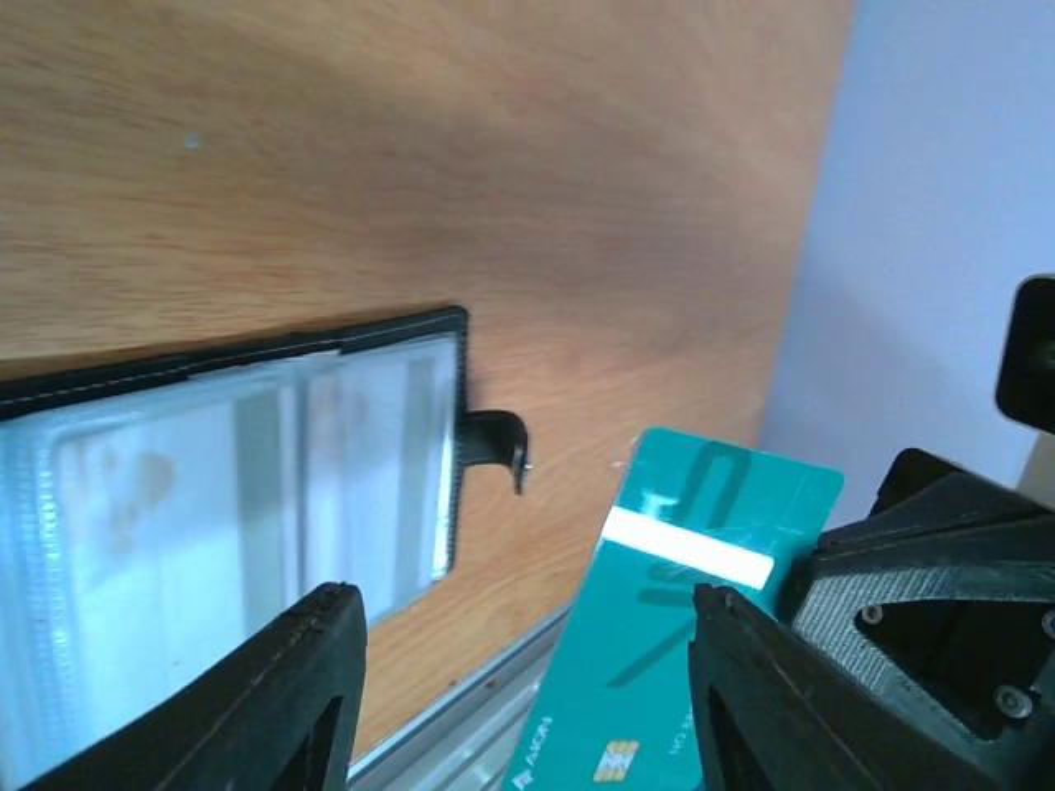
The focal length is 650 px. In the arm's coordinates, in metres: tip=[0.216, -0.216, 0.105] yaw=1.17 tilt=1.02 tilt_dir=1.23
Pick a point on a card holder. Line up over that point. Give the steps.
Card holder: pixel (185, 493)
Going straight down, the gripper lands at: (187, 462)
Gap right in the picture ≈ -0.001 m
Gap up in the picture ≈ -0.007 m
Picture right, in the arm's axes = (cos(yaw), sin(yaw)) = (cos(1.17), sin(1.17)) = (0.390, 0.921)
Picture up, in the arm's axes = (-sin(yaw), cos(yaw)) = (-0.921, 0.390)
Move = gap right · picture right + gap up · picture up = -0.001 · (0.390, 0.921) + (-0.007) · (-0.921, 0.390) = (0.006, -0.004) m
Target = tip + move = (0.216, -0.216) + (0.006, -0.004) = (0.222, -0.220) m
Distance to move = √(0.006² + (-0.004)²) = 0.007 m
Lined up before moving (within 0.02 m)? 0.007 < 0.02, so yes
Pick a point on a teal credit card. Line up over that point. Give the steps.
Teal credit card: pixel (704, 511)
Going straight down, the gripper lands at: (187, 462)
Gap right in the picture ≈ 0.044 m
Gap up in the picture ≈ -0.001 m
Picture right, in the arm's axes = (cos(yaw), sin(yaw)) = (cos(1.17), sin(1.17)) = (0.390, 0.921)
Picture up, in the arm's axes = (-sin(yaw), cos(yaw)) = (-0.921, 0.390)
Move = gap right · picture right + gap up · picture up = 0.044 · (0.390, 0.921) + (-0.001) · (-0.921, 0.390) = (0.018, 0.040) m
Target = tip + move = (0.216, -0.216) + (0.018, 0.040) = (0.234, -0.176) m
Distance to move = √(0.018² + 0.040²) = 0.044 m
Lined up before moving (within 0.02 m)? 0.044 ≥ 0.02, so no
